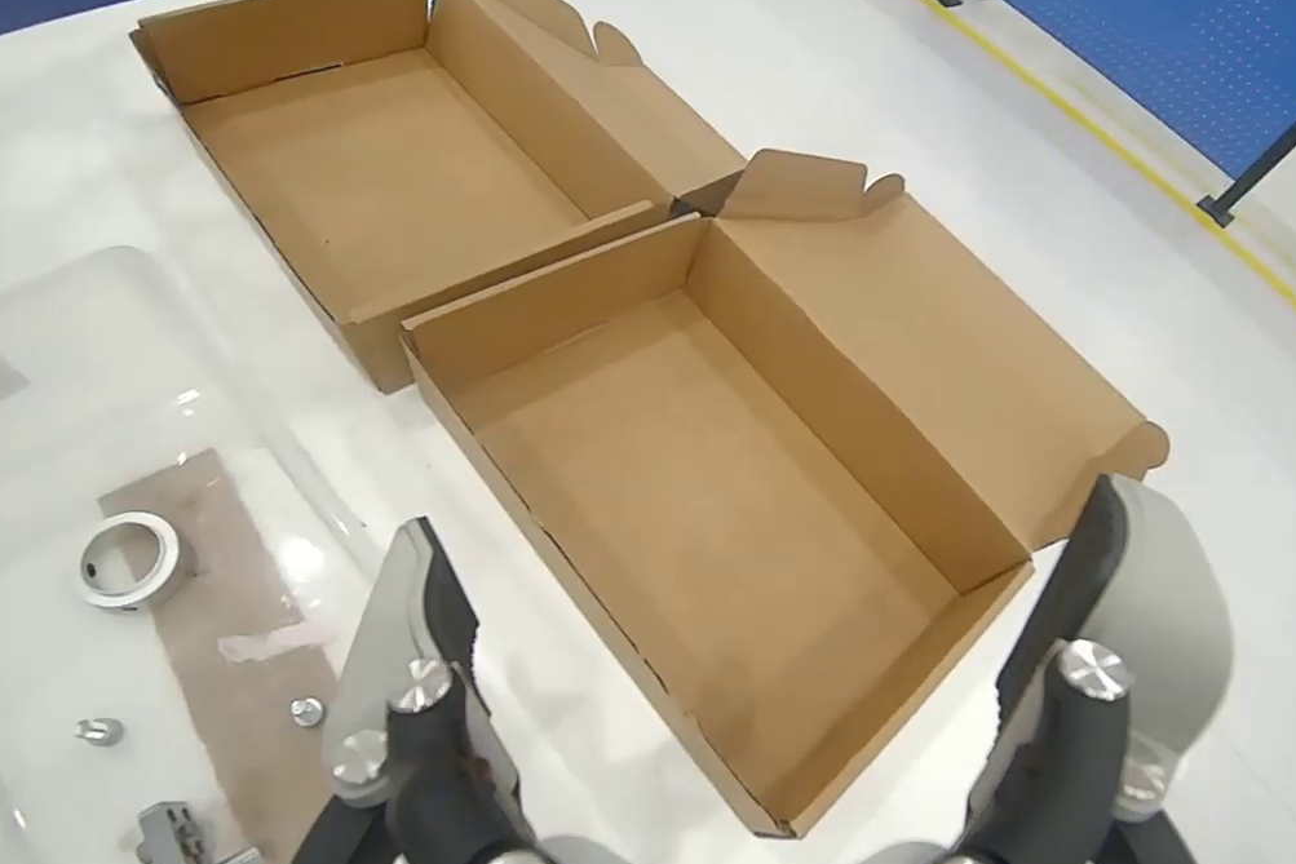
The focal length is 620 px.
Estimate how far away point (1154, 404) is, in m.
1.762
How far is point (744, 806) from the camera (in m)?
0.279
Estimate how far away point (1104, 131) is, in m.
2.491
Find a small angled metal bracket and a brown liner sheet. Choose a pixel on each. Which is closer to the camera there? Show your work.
Small angled metal bracket: pixel (188, 850), depth ~ 23.0 cm
Brown liner sheet: pixel (251, 581), depth ~ 30.5 cm
Comparison: 23.0 < 30.5
Closer: small angled metal bracket
